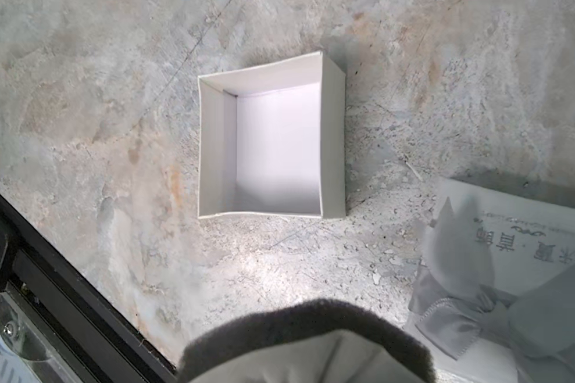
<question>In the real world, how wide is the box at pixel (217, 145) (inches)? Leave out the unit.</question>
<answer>3</answer>
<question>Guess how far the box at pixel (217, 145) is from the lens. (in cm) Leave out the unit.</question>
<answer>23</answer>
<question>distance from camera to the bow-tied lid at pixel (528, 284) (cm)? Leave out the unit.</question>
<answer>15</answer>
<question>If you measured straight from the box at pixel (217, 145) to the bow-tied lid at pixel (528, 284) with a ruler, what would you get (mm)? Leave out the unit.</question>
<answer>168</answer>
